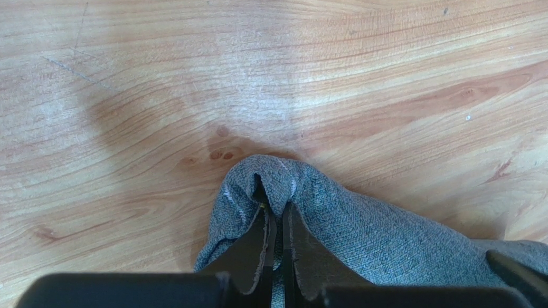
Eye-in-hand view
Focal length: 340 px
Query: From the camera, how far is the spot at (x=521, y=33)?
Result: 19 cm, roughly.
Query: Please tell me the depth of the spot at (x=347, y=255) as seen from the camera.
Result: 14 cm, roughly.
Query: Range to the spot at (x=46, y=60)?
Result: Maybe 11 cm.
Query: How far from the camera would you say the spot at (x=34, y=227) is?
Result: Depth: 13 cm.
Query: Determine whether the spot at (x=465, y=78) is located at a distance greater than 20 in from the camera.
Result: No.
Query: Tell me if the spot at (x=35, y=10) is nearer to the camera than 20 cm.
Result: Yes.
